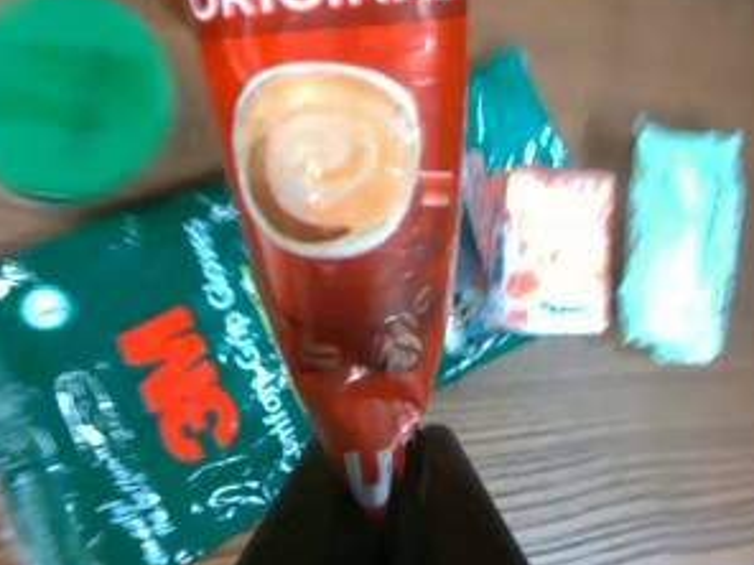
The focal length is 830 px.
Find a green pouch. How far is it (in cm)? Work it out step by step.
Location: (105, 370)
Endpoints: (53, 240), (197, 558)
Apparent size = sqrt((197 - 53)^2 + (558 - 240)^2) = 349 px
True size ≈ 13.6 cm
Distance from the camera = focal length * true size / apparent size = 830 * 13.6 / 349 = 32.3 cm
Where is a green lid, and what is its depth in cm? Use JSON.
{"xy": [59, 103], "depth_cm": 25.2}
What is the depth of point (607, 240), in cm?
39.3
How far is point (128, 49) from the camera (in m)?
0.262
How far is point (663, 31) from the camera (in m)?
0.477
